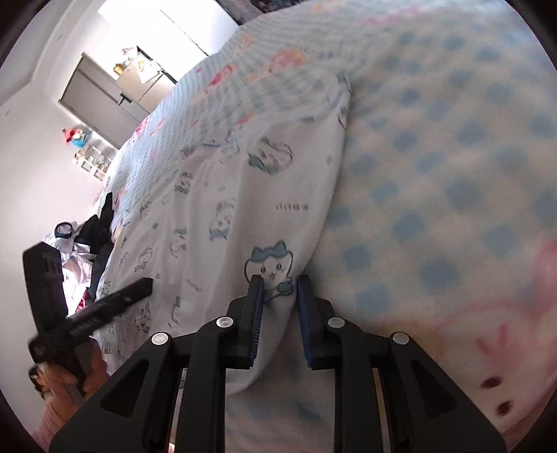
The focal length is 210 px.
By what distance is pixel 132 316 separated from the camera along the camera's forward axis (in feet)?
0.62

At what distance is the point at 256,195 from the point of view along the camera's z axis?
0.15 m

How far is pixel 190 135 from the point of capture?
42.2cm

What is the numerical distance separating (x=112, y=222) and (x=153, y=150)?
28.2 centimetres

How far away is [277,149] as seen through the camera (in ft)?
0.55

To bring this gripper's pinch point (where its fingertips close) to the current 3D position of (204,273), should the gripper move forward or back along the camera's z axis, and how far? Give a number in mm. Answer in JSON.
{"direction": "forward", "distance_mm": 27}

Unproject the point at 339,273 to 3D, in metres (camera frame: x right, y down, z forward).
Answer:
(0.031, 0.022, 0.103)

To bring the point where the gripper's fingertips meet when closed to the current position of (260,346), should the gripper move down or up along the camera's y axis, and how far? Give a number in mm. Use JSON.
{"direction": "down", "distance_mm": 29}

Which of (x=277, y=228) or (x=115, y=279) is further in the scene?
(x=115, y=279)

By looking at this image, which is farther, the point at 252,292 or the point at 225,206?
the point at 225,206

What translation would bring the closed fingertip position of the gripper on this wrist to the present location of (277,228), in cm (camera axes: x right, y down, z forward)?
(-0.1, -3.7, 0.2)

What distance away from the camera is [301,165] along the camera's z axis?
148mm

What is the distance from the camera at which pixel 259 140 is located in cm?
18.0

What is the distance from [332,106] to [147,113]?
2.89 metres

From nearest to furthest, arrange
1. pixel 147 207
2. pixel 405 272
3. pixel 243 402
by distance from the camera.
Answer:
pixel 405 272
pixel 243 402
pixel 147 207

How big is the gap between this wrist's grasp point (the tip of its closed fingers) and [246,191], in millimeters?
71

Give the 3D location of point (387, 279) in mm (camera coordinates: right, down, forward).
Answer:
(50, 23, 86)

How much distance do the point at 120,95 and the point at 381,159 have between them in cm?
307.3

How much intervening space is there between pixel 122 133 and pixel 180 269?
319.9 cm

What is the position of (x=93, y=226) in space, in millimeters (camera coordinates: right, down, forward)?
(-607, -6, 516)

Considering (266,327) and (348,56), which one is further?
(348,56)

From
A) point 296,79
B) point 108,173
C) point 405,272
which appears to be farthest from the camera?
point 108,173

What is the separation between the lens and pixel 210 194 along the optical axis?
213 mm

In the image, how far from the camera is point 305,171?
0.469ft

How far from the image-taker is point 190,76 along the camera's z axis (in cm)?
78.1

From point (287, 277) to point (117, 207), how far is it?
77.9cm

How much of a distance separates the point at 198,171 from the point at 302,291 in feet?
0.78
